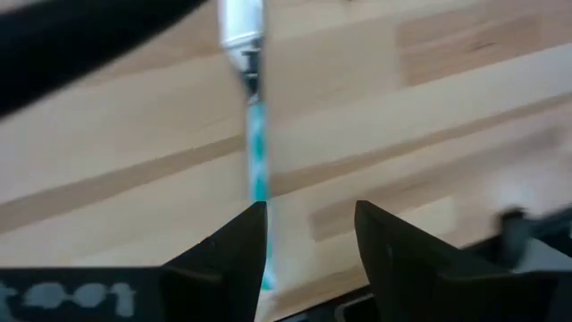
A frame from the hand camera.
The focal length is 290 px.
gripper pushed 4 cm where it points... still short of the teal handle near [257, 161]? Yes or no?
Yes
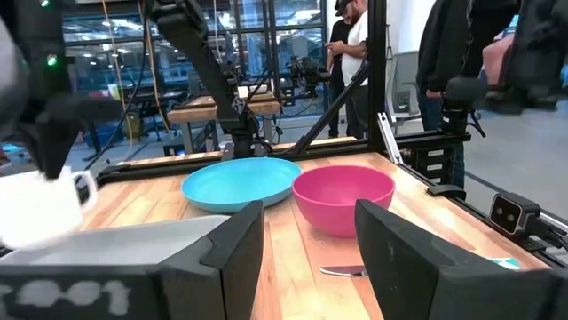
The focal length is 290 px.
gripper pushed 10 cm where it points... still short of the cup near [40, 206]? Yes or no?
Yes
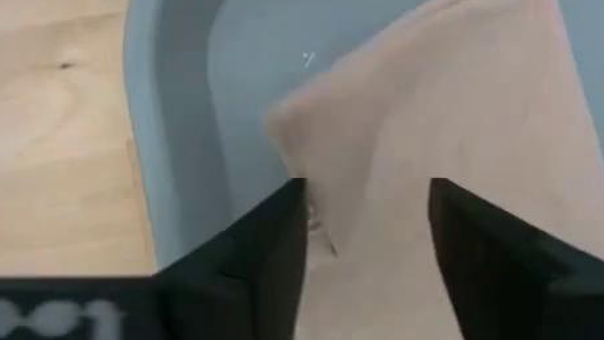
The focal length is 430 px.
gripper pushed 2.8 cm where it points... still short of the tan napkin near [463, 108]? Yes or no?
Yes
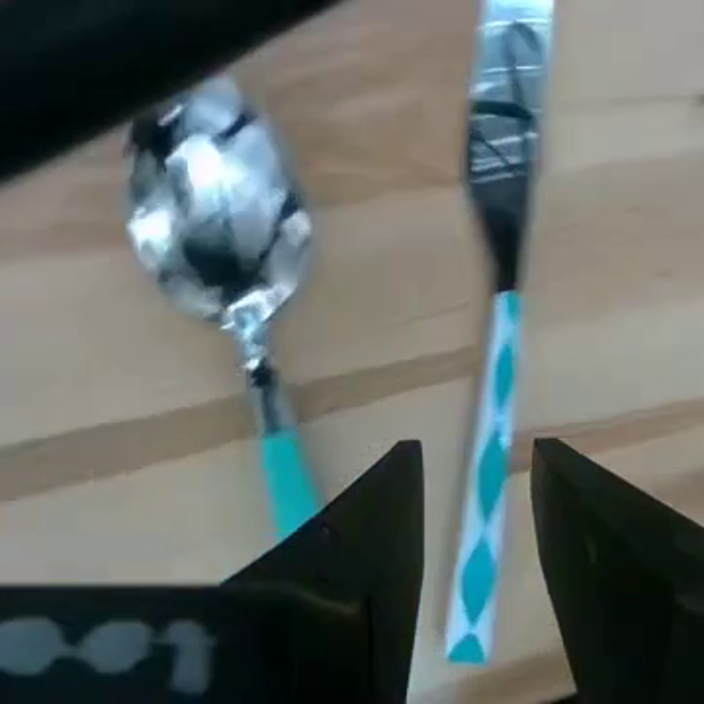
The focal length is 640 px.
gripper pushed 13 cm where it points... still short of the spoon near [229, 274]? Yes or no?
No
